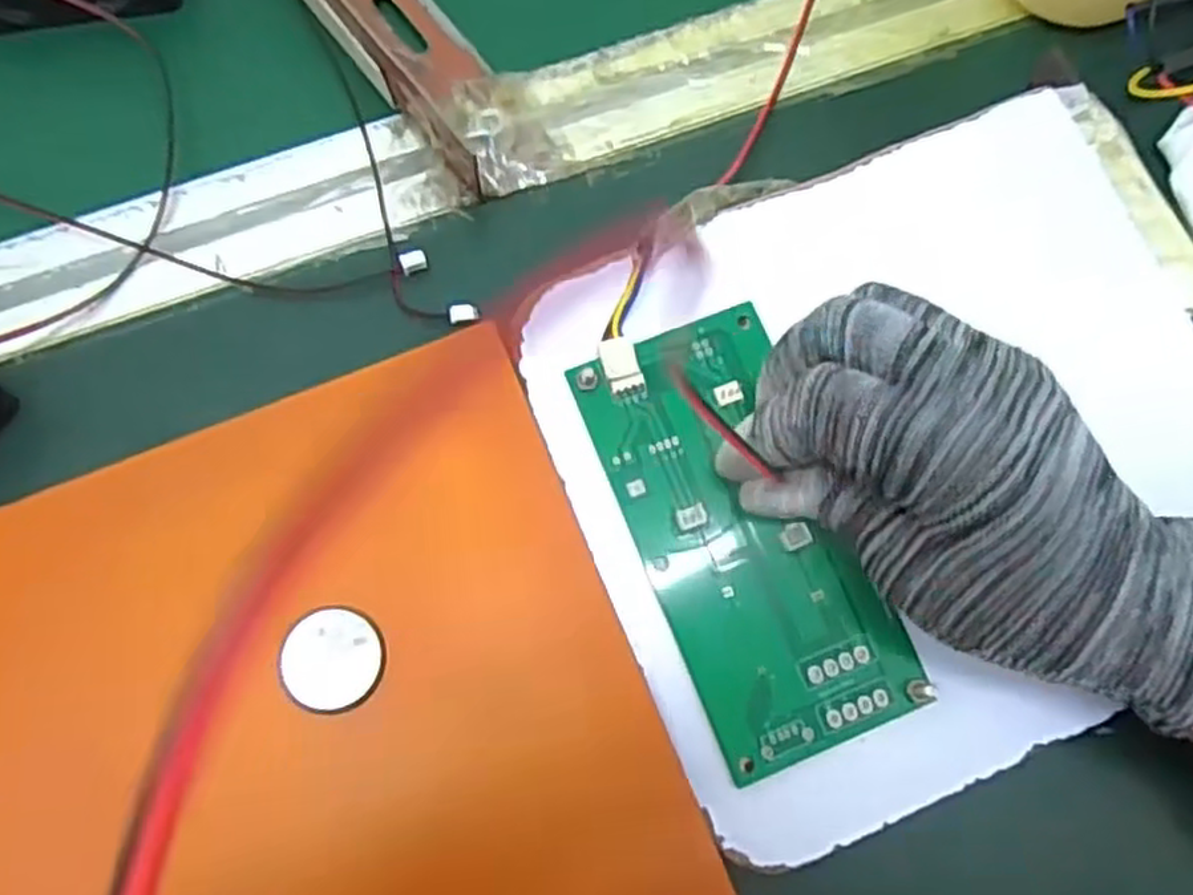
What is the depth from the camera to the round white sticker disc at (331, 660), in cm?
25.7
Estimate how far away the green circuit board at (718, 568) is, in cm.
27.5
